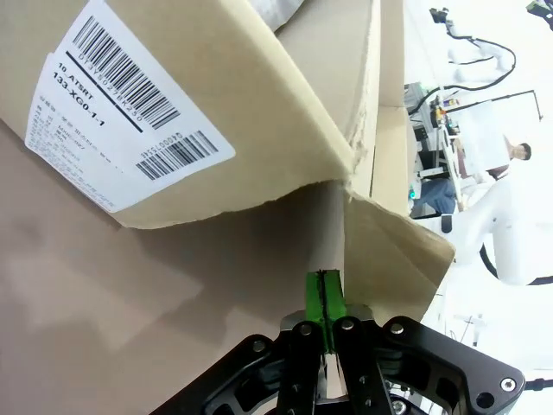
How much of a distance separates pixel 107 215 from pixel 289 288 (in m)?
0.15

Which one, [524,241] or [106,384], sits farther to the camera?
[524,241]

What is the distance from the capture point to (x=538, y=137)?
1893 millimetres

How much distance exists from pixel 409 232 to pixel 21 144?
0.548 feet

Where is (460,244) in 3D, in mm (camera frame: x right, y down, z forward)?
(395, 68, 600)

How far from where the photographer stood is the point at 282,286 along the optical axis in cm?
23.6

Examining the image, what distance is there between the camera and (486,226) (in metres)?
0.58

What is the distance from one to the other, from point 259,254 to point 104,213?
115 millimetres

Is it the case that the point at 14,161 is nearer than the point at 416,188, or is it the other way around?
the point at 14,161

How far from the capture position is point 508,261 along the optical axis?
1.742 ft

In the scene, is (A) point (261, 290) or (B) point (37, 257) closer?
(B) point (37, 257)

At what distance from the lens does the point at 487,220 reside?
1.908ft

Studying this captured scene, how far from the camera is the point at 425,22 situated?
1.83 meters

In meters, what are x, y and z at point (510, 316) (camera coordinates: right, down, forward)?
(0.822, 0.365, 0.855)

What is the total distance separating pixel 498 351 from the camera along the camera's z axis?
0.75m

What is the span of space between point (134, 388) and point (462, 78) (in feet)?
8.54

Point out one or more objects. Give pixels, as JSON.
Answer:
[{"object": "barcode label", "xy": [122, 113]}]

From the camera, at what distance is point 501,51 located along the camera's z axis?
5.480ft
